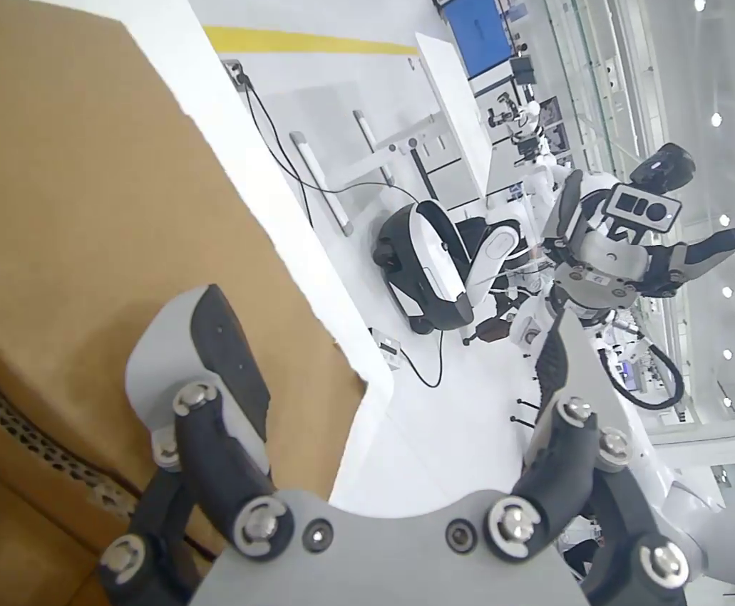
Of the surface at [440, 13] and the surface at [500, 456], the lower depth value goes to the surface at [500, 456].
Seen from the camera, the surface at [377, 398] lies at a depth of 482 mm.
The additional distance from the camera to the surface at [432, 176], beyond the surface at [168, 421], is 2662 mm.
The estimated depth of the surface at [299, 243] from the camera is 421 mm.
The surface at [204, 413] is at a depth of 76 mm.
